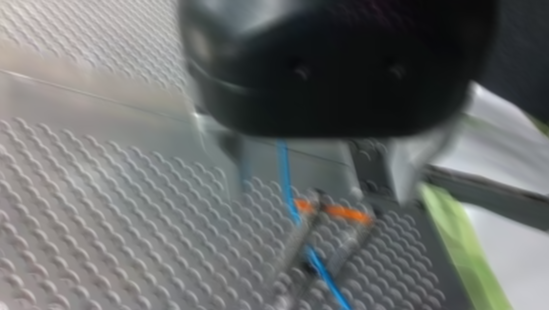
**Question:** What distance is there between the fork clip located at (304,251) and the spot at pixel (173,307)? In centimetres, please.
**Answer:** About 15 cm.

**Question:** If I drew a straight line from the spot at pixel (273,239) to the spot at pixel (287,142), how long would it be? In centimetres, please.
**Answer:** That's roughly 16 cm.

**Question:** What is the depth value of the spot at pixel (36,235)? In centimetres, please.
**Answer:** Roughly 31 cm.

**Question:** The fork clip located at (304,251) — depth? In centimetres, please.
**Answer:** 19 cm.

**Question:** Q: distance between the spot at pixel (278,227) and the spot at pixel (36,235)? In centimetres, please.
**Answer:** Approximately 19 cm.

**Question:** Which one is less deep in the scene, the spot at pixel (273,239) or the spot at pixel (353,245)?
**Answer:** The spot at pixel (353,245) is closer.

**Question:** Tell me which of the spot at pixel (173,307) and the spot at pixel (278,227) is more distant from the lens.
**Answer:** The spot at pixel (278,227) is deeper.

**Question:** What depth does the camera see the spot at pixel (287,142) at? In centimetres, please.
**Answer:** 52 cm, roughly.

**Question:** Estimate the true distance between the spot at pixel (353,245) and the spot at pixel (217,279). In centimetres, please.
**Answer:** Just about 17 cm.

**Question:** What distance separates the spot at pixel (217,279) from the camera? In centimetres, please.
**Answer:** Somewhere near 33 cm.

